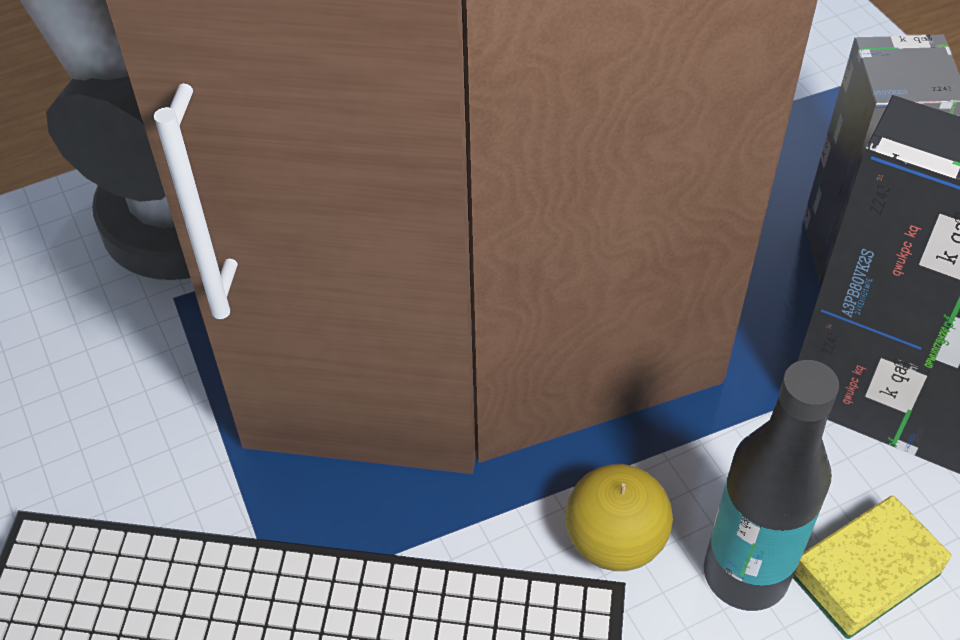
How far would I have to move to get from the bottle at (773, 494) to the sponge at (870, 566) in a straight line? about 147 mm
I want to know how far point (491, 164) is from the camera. about 695 mm
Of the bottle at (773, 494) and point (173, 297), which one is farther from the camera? point (173, 297)
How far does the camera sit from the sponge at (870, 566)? about 850 mm
